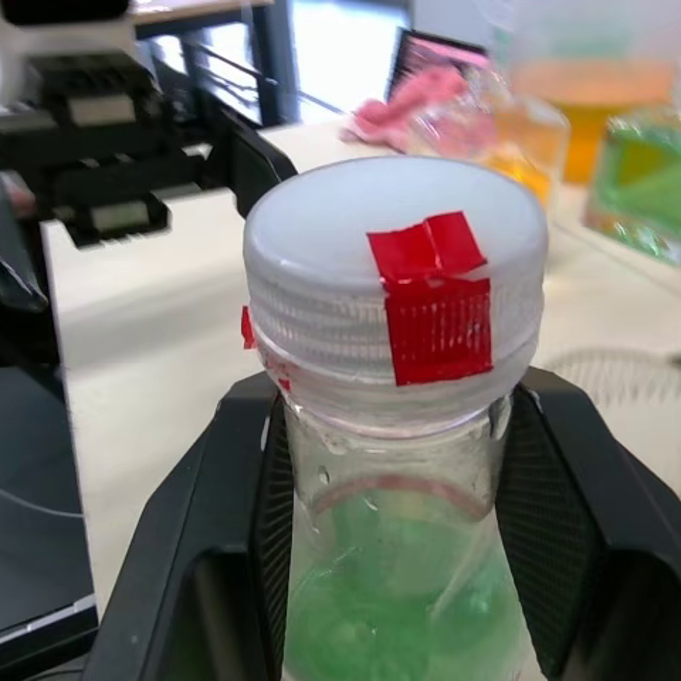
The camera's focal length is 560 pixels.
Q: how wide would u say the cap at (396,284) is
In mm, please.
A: 34 millimetres wide.
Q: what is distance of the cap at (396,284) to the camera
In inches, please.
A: It's 2.3 inches away.
